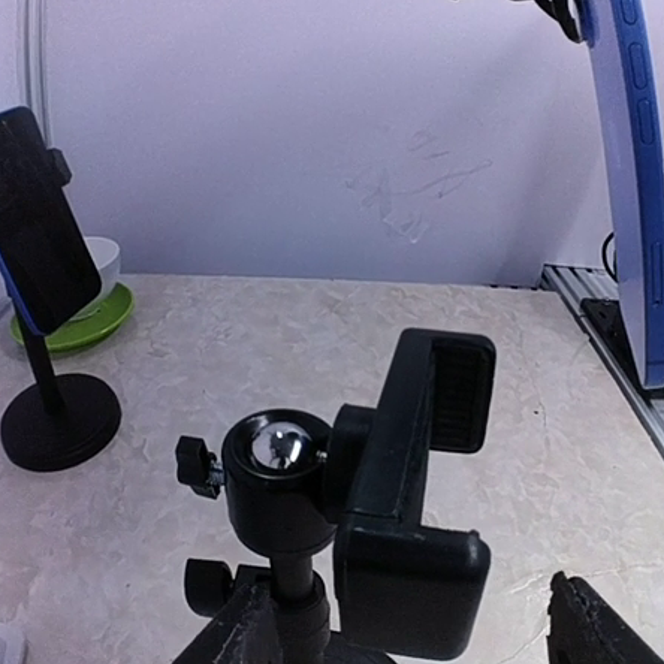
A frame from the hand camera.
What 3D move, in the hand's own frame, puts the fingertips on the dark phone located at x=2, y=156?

Left by 252 millimetres, then up by 84 millimetres, then forward by 212 millimetres.

